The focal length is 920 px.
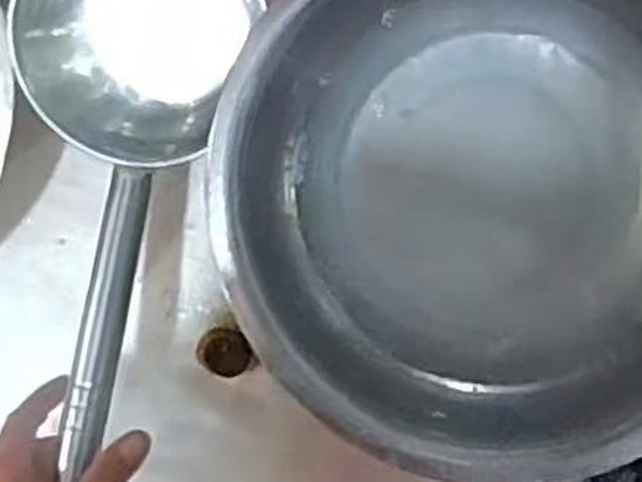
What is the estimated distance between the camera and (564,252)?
58.2 centimetres

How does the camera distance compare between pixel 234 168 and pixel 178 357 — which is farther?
pixel 178 357

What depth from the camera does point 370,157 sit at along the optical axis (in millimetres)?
586

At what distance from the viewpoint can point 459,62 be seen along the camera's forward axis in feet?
1.89

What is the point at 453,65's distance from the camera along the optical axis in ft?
1.89

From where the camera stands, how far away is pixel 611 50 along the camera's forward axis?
55.2 cm

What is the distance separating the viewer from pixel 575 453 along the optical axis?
508 millimetres

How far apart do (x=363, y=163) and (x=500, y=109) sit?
0.313 feet

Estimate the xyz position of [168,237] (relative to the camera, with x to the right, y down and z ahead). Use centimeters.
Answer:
(-9.9, -0.3, 61.1)

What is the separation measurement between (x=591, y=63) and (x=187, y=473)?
0.37 meters

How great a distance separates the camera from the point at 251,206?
53.0 centimetres

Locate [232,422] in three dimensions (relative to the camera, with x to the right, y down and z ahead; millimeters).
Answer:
(-57, 117, 617)

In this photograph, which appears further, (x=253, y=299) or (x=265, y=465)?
(x=265, y=465)

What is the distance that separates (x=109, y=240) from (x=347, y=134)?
6.31 inches

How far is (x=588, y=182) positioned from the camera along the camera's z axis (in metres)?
0.58

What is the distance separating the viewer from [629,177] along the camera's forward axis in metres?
0.57

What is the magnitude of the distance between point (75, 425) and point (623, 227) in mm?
345

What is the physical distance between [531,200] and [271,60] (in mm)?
195

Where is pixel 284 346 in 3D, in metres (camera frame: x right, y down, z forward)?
(-0.020, 0.058, 0.525)

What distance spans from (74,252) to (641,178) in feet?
1.23

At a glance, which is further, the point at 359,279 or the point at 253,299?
the point at 359,279
